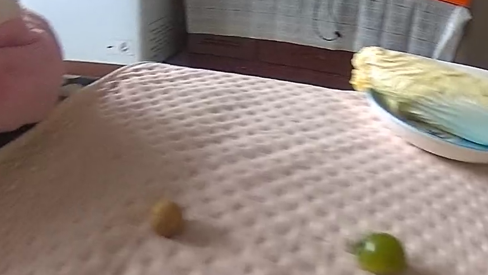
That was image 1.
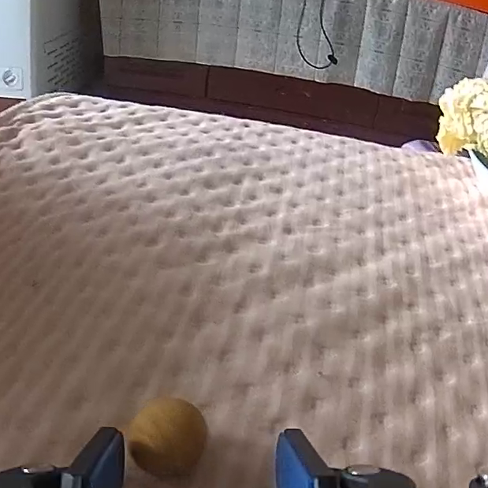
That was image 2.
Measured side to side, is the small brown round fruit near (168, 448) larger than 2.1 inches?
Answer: No.
